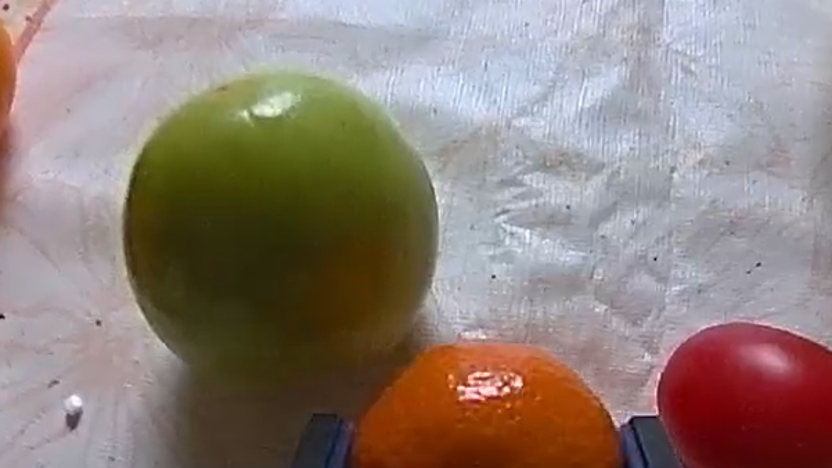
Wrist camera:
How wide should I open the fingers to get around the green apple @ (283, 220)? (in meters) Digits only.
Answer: 0.051
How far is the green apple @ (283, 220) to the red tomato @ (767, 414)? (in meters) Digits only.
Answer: 0.078
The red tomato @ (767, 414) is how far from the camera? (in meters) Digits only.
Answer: 0.121
